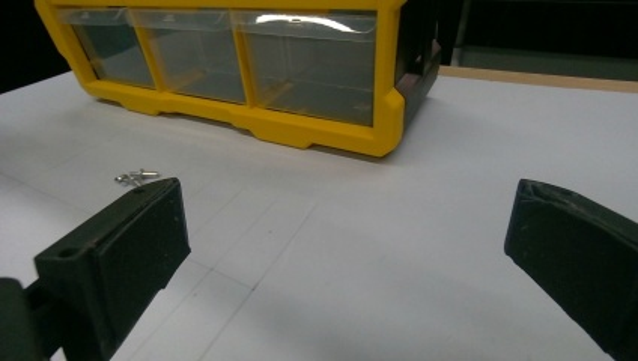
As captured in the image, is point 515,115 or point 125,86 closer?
point 515,115

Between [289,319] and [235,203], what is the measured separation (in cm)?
10.0

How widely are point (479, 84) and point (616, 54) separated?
1217 mm

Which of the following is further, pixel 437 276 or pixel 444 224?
pixel 444 224

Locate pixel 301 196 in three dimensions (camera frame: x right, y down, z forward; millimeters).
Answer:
(-12, 11, 230)

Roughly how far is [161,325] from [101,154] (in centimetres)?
21.1

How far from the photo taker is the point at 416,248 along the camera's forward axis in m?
0.184

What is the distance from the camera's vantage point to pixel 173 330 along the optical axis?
0.511ft

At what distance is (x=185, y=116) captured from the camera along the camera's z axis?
0.350 metres

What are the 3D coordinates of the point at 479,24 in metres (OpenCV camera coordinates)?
(0.636, -0.615, 1.284)

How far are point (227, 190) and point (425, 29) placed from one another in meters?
0.193

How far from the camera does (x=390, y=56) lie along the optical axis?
0.205m

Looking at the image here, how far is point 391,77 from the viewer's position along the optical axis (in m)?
0.216

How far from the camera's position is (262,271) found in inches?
7.12

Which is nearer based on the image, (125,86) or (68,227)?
(68,227)

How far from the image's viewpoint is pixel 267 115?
282 millimetres

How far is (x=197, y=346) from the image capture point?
14.9 cm
